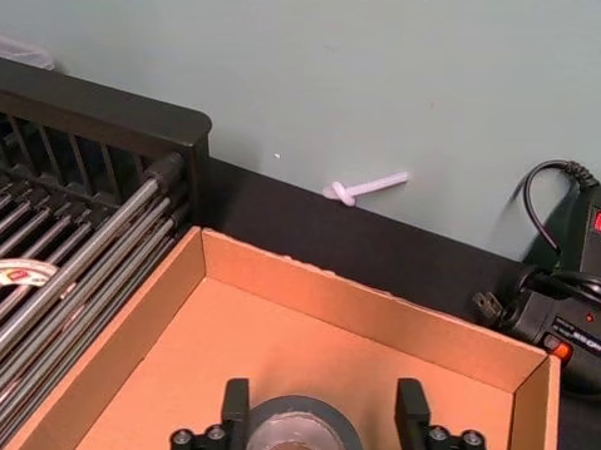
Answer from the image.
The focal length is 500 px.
please estimate depth for the point at (284, 283)
Roughly is fine. 281 mm
Does this frame include the roll? (yes/no) yes
How far is the point at (142, 419) from me, looking through this camera? Roughly is fine. 238 mm
